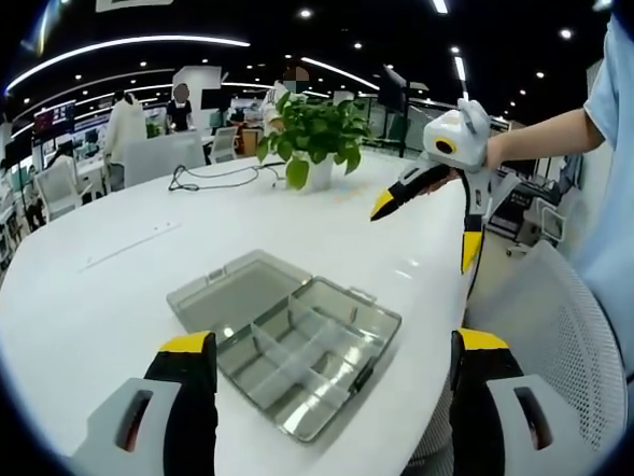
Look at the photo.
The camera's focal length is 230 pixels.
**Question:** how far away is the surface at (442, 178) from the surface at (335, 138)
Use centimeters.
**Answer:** 42 centimeters

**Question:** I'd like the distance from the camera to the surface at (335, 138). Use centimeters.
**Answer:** 61 centimeters

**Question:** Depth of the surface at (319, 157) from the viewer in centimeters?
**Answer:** 64 centimeters

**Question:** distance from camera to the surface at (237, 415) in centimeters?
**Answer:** 15 centimeters

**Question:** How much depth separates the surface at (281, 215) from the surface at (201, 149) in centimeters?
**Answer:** 51 centimeters

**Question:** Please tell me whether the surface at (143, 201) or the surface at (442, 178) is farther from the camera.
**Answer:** The surface at (143, 201)

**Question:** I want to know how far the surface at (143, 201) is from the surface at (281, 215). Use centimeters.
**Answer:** 51 centimeters

